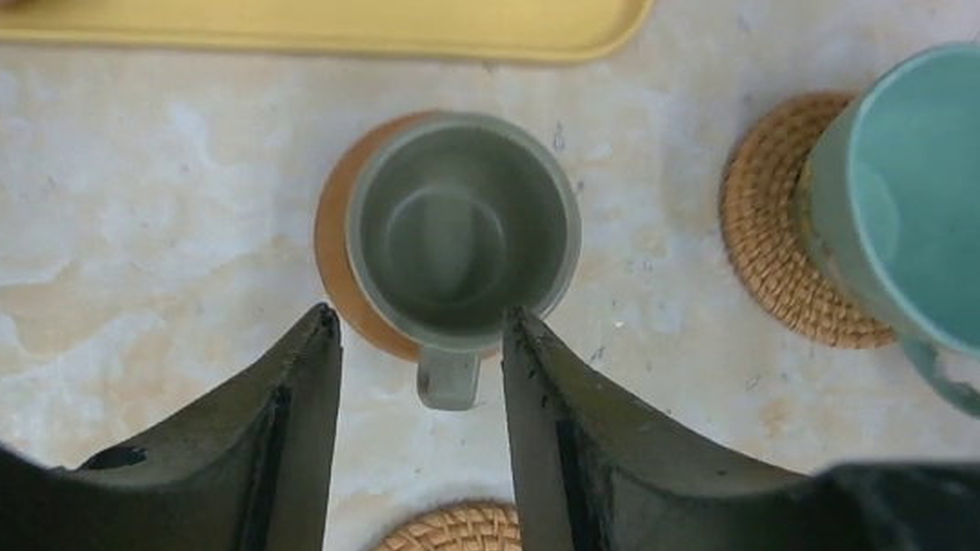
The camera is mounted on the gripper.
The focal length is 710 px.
[request] A tight bounding box around the blue handle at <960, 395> must grow to also include the grey-green cup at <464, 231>. Which side edge has to be pushed outward, the right or left one?
[reply] left
[request] Which side of the grey-green cup, left or right from the camera's view, is nearer to the blue handle for a hand to reach in?
[reply] right
[request] If x were measured leftward from the right edge, which of the woven coaster at <782, 279> and the image centre would have the higher x, the object or the centre?
[reply] the centre
